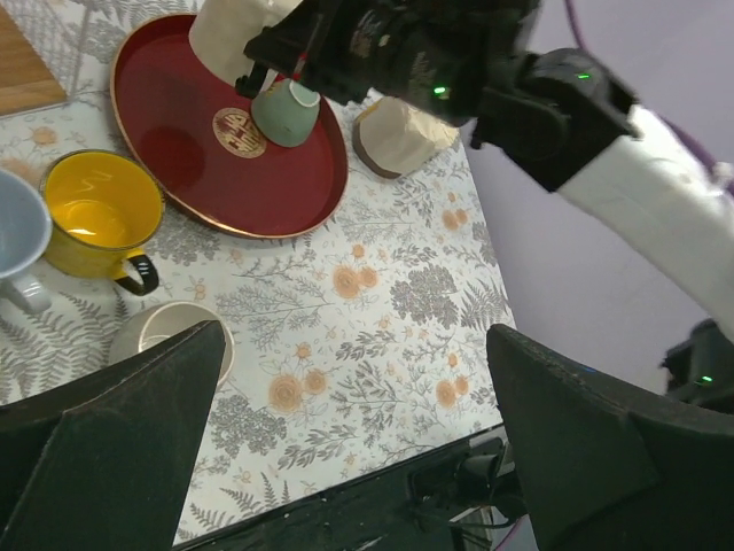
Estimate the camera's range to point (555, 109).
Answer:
246 millimetres
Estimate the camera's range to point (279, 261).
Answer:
544 millimetres
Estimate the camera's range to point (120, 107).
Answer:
472 millimetres
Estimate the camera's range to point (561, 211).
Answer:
789 millimetres
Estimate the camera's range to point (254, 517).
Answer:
433 millimetres
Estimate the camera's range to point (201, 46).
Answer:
425 millimetres
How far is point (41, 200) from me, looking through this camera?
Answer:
318 millimetres
